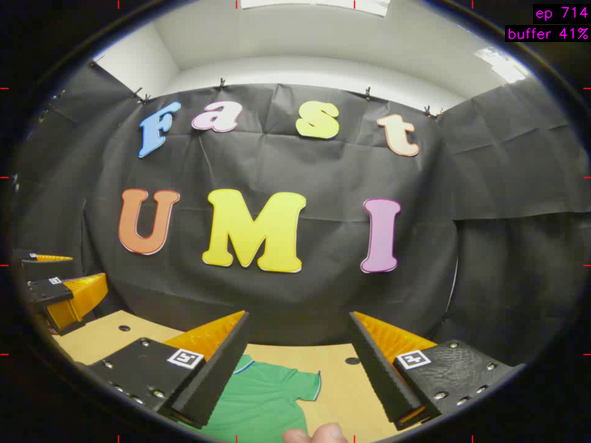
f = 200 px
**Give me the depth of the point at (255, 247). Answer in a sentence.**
From the viewpoint of this photo, the point at (255, 247) is 665 mm away.

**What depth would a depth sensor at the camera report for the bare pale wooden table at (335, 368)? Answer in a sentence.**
The estimated depth of the bare pale wooden table at (335, 368) from the camera is 449 mm.

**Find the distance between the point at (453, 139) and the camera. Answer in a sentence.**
From the lens, the point at (453, 139) is about 710 mm away.

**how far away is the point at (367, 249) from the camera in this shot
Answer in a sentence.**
The distance from the camera to the point at (367, 249) is 678 mm.

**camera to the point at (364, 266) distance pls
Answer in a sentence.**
The z-distance from the camera to the point at (364, 266) is 663 mm.

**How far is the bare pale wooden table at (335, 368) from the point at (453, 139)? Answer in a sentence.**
The distance from the bare pale wooden table at (335, 368) to the point at (453, 139) is 1288 mm.

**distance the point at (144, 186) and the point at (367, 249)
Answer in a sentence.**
Taking depth into account, the point at (144, 186) and the point at (367, 249) are 958 mm apart.

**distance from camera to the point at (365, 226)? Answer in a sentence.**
The distance between the camera and the point at (365, 226) comes out to 694 mm.

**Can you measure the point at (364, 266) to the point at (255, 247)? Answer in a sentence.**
The segment joining the point at (364, 266) and the point at (255, 247) has a length of 391 mm.

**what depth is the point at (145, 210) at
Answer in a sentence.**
The point at (145, 210) is at a depth of 638 mm.

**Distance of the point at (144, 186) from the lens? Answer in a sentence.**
The point at (144, 186) is at a depth of 657 mm.

